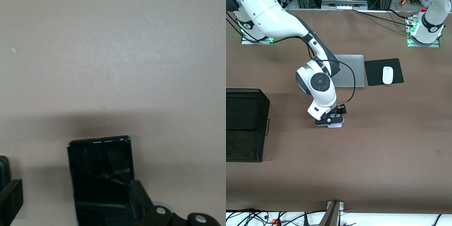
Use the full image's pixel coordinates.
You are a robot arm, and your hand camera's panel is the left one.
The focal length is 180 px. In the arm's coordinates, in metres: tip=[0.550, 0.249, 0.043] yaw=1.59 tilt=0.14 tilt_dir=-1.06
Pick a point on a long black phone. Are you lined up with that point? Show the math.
Long black phone: pixel (100, 176)
Spot straight below the gripper: (83, 165)
Offset right in the picture ≈ 0.020 m
Offset up in the picture ≈ -0.012 m
Picture right, in the arm's axes = (cos(yaw), sin(yaw)) = (cos(1.59), sin(1.59)) = (-0.019, 1.000)
Picture up, in the arm's axes = (-sin(yaw), cos(yaw)) = (-1.000, -0.019)
Move = offset right * picture right + offset up * picture up = 0.020 * (-0.019, 1.000) + (-0.012) * (-1.000, -0.019) = (0.012, 0.020) m
Goal = tip + move = (0.550, 0.249) + (0.012, 0.020) = (0.562, 0.269) m
Length of the move = sqrt(0.012^2 + 0.020^2) = 0.023 m
Lined up (within 0.02 m)? 0.023 >= 0.02, so no
